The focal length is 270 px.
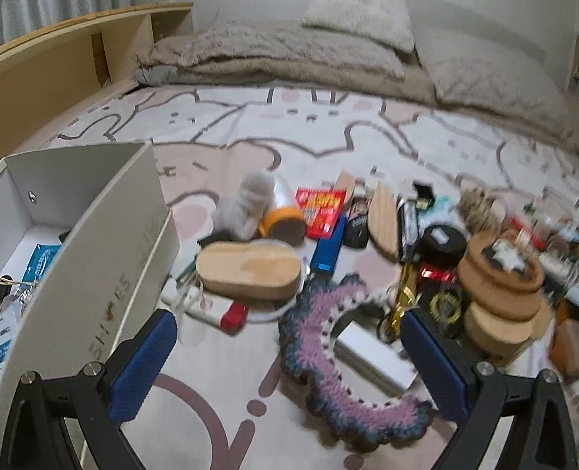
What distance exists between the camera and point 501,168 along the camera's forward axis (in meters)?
0.407

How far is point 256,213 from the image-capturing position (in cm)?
25.3

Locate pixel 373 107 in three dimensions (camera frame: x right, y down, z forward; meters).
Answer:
(0.197, -0.296, 0.548)

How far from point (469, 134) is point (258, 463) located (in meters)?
0.692

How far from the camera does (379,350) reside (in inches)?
6.66

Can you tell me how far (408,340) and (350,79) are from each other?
73.1 cm

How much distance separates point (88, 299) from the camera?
0.122 meters

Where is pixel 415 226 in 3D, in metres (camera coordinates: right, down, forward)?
(0.134, -0.009, 0.261)

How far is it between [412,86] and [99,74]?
3.745 ft

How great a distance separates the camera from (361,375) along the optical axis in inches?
6.87

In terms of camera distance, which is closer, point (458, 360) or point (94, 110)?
point (458, 360)

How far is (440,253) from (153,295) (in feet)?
0.860

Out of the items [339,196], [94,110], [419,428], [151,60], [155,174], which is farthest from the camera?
[151,60]

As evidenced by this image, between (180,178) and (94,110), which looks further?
(94,110)

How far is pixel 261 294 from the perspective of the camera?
0.207 meters

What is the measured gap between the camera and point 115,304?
0.489 ft

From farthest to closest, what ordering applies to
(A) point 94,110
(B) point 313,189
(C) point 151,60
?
1. (C) point 151,60
2. (A) point 94,110
3. (B) point 313,189

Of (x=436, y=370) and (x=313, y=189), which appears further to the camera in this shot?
(x=313, y=189)

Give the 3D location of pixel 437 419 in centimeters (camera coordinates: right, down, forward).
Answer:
(11.2, 13.8, 14.2)

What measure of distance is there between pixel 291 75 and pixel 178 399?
2.482ft

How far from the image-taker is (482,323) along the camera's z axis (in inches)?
6.24

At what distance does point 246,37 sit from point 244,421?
852 millimetres

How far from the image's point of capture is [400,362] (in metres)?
0.161
